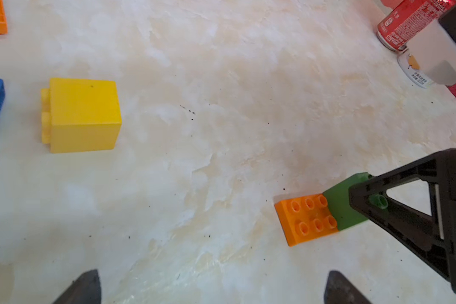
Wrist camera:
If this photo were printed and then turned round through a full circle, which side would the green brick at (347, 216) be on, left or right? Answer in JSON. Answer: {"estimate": "right"}
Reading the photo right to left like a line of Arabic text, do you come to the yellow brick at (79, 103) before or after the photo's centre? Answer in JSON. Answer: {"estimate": "after"}
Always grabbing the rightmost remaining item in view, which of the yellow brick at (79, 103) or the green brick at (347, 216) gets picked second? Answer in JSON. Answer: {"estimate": "the yellow brick"}
